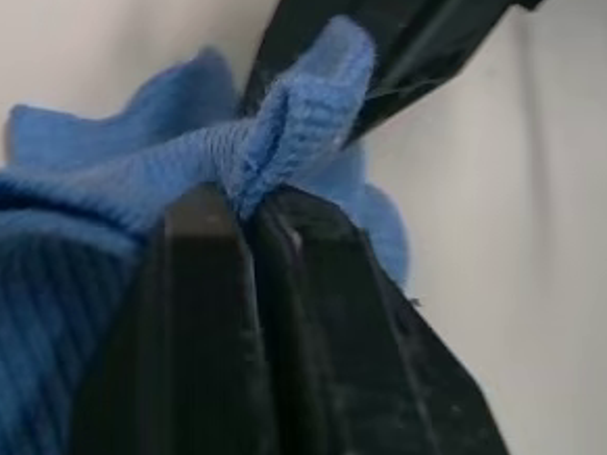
Q: What distance separates the surface at (378, 387) from the camera? In cm, please. A rough figure will do.
A: 6
Q: What distance separates the surface at (399, 17) from the camera? In cm, please. A rough figure will do.
A: 12
Q: What distance separates the surface at (499, 151) from the camera? In cm, please. A rough figure will do.
A: 25
Q: What distance separates the surface at (251, 228) from the camera? In cm, please. A rough figure will do.
A: 9
Q: What distance separates the surface at (245, 147) from the camera? In cm, please. A rough figure will do.
A: 9
Q: What distance separates the surface at (551, 49) from the camera? In cm, please. A rough figure will do.
A: 30
Q: The surface at (303, 297) is how far from the camera? In cm, please. A rough figure will do.
A: 7
